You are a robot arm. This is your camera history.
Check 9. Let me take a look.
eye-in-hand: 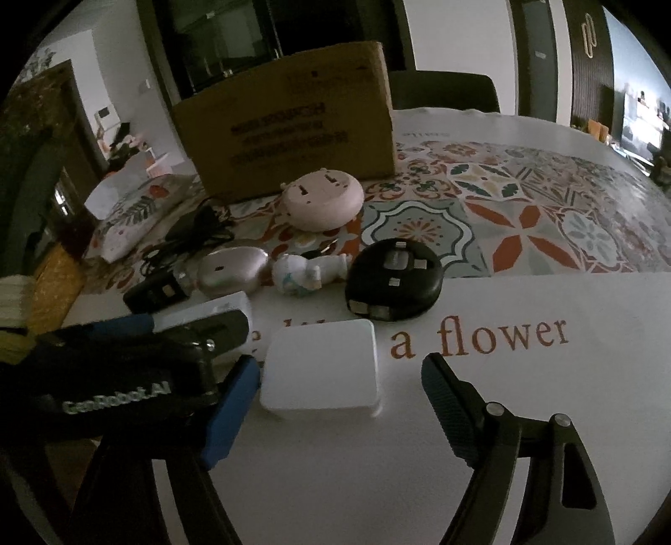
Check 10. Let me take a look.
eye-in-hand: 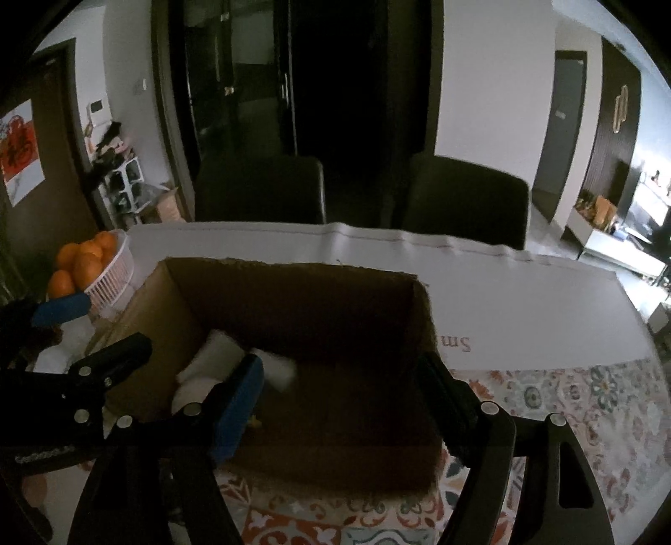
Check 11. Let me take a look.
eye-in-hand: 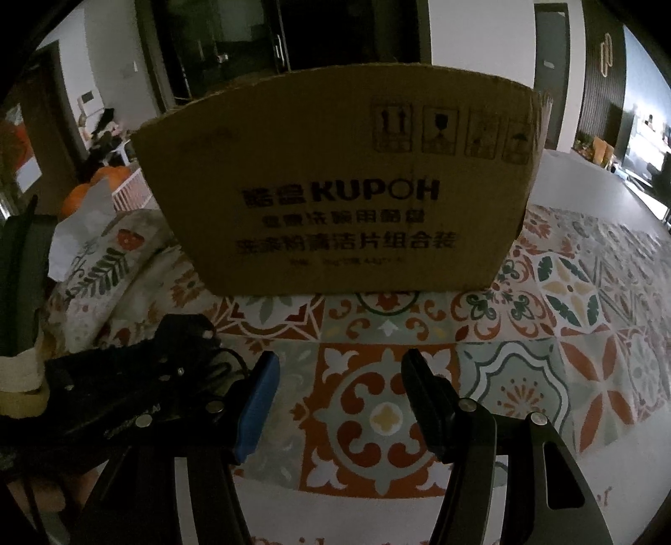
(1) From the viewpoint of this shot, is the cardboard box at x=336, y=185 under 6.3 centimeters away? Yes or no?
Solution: no
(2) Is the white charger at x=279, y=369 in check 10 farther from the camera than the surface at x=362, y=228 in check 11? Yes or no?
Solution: yes
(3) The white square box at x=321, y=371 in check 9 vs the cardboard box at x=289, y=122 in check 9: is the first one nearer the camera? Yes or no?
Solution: yes
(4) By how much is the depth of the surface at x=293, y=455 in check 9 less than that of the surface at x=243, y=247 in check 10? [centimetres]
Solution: 36.2 centimeters
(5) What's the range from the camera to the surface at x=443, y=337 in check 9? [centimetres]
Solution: 13.1 centimeters
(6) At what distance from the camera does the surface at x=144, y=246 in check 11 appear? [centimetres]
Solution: 23.8 centimeters
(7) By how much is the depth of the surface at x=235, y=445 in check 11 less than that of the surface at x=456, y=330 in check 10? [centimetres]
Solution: 26.4 centimeters
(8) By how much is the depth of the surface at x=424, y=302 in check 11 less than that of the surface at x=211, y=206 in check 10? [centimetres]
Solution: 40.2 centimeters
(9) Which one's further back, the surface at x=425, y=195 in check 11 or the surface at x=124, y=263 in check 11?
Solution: the surface at x=124, y=263 in check 11
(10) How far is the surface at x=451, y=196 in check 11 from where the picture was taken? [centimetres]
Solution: 12.0 centimeters
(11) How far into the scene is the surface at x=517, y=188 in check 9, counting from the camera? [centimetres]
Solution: 21.4 centimeters
